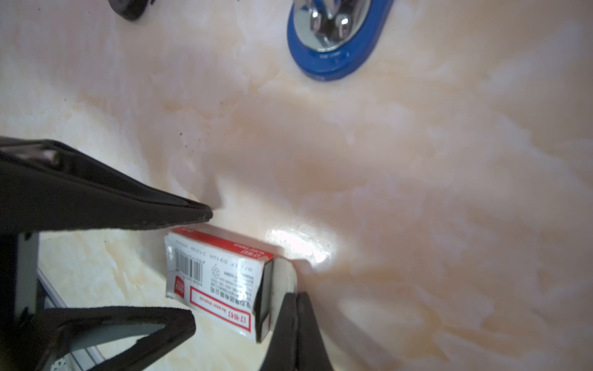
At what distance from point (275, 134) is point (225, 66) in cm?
4.6

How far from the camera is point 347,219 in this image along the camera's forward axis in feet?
0.289

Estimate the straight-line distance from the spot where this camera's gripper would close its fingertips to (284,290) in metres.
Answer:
0.008

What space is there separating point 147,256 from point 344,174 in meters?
0.156

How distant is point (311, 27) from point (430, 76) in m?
0.046

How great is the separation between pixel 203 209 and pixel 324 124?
75 millimetres

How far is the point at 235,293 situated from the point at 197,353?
0.082 meters

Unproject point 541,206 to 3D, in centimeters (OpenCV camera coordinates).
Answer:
(7.5, 0.6, 6.3)

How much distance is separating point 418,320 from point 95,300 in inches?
10.61

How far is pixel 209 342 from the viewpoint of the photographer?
0.433 feet

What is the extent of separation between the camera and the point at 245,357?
12.0cm

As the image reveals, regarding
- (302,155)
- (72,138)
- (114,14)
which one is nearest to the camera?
(302,155)

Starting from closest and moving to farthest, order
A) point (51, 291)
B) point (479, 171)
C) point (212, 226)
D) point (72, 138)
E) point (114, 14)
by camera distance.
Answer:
point (479, 171), point (212, 226), point (114, 14), point (72, 138), point (51, 291)

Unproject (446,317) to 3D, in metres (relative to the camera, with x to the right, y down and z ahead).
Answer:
(0.055, 0.045, 0.076)

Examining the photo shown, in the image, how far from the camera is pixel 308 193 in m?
0.095

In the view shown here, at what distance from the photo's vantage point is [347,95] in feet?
0.276

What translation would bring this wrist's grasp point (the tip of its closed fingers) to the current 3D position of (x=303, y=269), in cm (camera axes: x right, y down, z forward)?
(0.5, -1.3, 0.5)

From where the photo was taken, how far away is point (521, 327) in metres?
0.067

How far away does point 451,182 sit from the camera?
72 millimetres

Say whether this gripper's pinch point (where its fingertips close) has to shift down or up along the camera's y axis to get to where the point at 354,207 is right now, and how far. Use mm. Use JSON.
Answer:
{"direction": "up", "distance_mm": 42}

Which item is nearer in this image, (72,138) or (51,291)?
(72,138)

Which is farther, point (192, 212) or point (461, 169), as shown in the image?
point (192, 212)

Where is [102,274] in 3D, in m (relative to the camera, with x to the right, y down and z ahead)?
(-0.173, 0.075, 0.186)

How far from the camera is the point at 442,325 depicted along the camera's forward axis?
0.076 m

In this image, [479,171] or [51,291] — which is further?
[51,291]

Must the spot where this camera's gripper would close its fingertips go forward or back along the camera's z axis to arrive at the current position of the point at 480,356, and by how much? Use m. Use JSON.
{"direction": "back", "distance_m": 0.022}

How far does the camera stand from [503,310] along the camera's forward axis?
6.9 centimetres
